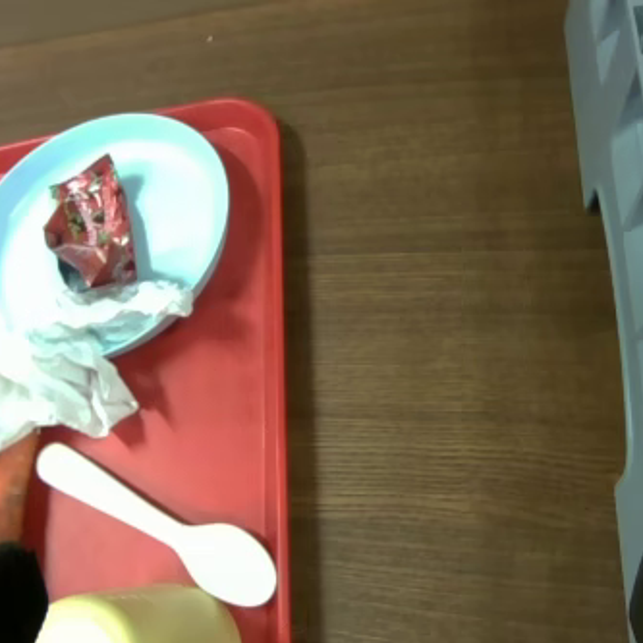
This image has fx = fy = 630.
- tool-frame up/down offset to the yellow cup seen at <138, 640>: down by 117 mm
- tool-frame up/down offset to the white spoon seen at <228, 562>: down by 144 mm
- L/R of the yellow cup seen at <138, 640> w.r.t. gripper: left
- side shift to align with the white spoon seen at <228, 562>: left by 50 mm
